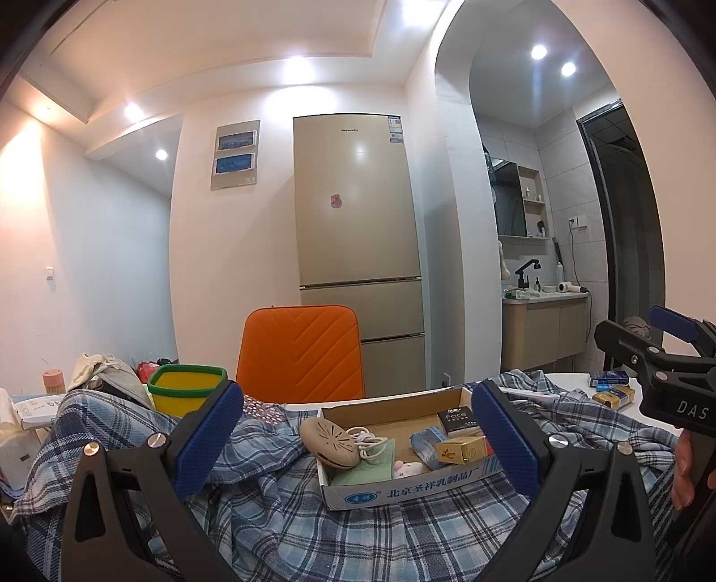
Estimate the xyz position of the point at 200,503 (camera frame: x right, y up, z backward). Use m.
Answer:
(-0.159, -0.203, -0.187)

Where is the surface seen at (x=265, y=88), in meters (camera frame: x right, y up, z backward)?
(-0.690, 1.585, -1.495)

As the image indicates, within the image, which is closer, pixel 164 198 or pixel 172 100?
pixel 172 100

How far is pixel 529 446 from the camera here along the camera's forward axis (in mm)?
61

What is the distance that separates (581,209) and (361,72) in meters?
1.927

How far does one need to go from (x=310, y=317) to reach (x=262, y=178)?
1259 millimetres

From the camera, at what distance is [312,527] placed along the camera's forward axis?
19.6cm

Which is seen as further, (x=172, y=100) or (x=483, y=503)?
(x=172, y=100)

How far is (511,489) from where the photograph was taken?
0.212 meters

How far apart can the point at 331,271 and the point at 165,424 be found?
95.7 cm

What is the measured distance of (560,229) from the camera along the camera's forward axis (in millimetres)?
1754

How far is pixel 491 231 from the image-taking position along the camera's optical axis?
4.251 feet

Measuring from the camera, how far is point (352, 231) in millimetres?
1127

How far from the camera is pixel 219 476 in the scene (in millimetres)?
198

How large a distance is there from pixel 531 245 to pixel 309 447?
7.118ft

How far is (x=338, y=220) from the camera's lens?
1.117m
